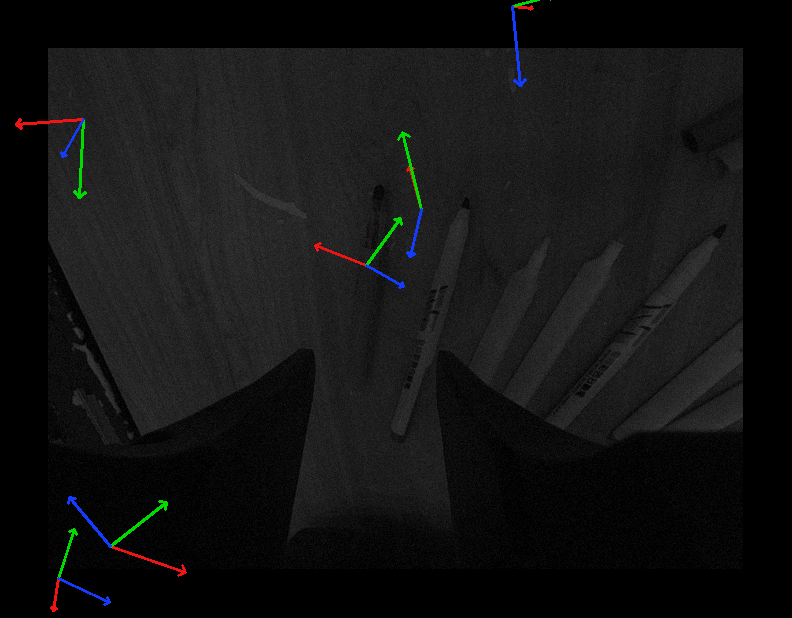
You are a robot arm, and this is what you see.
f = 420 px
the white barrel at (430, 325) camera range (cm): 19.3
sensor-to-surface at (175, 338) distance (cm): 21.6
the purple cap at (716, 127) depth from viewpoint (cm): 15.1
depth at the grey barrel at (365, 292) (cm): 18.7
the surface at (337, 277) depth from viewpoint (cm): 19.6
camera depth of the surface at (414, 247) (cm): 18.7
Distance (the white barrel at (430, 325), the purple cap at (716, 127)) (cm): 13.0
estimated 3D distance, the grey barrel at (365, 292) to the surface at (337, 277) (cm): 1.7
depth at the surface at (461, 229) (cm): 17.5
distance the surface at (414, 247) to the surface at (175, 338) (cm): 13.2
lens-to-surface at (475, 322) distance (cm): 20.2
